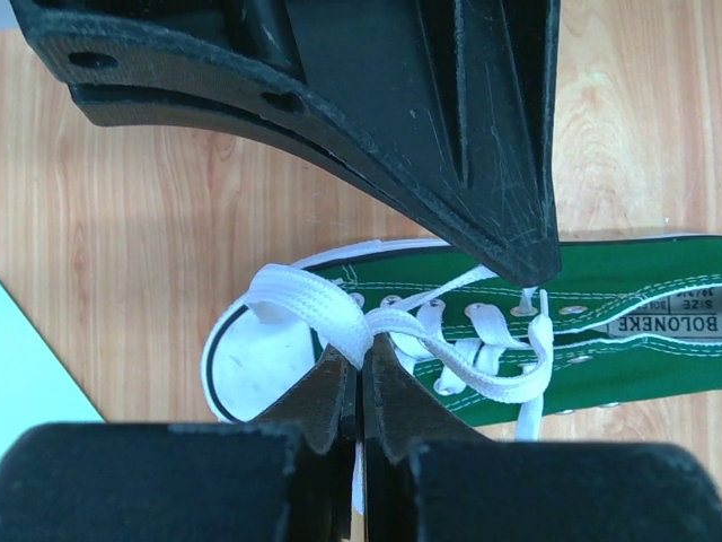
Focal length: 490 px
[request] From the camera, how far is the surface at 124,102?
[reply] 10.2 cm.
[request] I'd like the distance from the camera to the surface at 271,385.
[reply] 20.6 cm.
[request] Estimate the distance between the camera and the surface at 402,97.
[reply] 10.2 cm.
[request] How far is it from the surface at 597,388 over to the surface at 163,38?
[reply] 18.4 cm.
[request] The surface at 525,145 — depth?
[reply] 11.7 cm.
[request] what is distance of the surface at 163,38 to the camera
[reply] 7.7 cm.
